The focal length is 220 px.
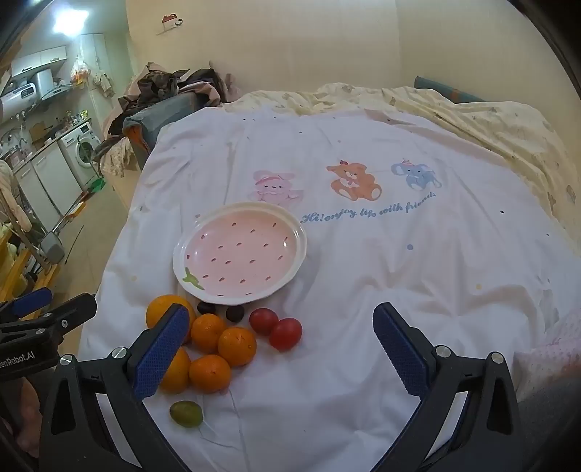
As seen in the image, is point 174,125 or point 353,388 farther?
point 174,125

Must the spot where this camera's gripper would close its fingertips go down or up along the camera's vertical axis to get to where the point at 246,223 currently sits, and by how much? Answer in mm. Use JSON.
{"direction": "up", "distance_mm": 68}

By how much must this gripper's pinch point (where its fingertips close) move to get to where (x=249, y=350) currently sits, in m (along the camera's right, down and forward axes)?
(-0.035, 0.076, 0.081)

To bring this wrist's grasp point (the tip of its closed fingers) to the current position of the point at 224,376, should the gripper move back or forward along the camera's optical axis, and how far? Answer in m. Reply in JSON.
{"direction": "forward", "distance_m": 0.055}

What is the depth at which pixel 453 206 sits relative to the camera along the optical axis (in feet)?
1.086

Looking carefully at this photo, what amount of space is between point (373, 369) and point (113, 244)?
151.2cm

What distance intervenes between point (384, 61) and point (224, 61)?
122.4cm

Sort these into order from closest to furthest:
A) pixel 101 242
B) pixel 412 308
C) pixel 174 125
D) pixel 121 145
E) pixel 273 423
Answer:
pixel 273 423 → pixel 412 308 → pixel 174 125 → pixel 121 145 → pixel 101 242

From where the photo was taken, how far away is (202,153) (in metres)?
0.589

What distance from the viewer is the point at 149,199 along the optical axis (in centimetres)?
41.0

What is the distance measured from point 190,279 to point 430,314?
315mm

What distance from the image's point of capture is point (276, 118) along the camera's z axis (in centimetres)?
72.4

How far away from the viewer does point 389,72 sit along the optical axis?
4.101 ft

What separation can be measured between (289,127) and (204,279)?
0.582 meters

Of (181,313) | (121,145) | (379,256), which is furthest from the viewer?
(121,145)

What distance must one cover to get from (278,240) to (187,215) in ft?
0.612

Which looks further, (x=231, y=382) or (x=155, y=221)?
(x=155, y=221)

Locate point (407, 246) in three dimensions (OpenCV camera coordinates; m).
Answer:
(0.187, 0.008, 0.297)

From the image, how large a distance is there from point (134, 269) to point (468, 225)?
57.2cm

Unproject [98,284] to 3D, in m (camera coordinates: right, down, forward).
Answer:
(-1.025, 0.237, 0.924)

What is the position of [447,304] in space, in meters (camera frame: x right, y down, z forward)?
(0.214, 0.081, 0.223)

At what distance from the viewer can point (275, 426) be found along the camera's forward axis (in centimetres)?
14.9

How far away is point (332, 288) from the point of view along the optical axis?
0.877 feet

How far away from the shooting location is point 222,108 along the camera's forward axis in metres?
0.822

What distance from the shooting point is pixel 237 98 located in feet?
4.025

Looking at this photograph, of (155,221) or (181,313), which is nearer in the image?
(181,313)

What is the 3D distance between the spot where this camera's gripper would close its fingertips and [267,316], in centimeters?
12.2
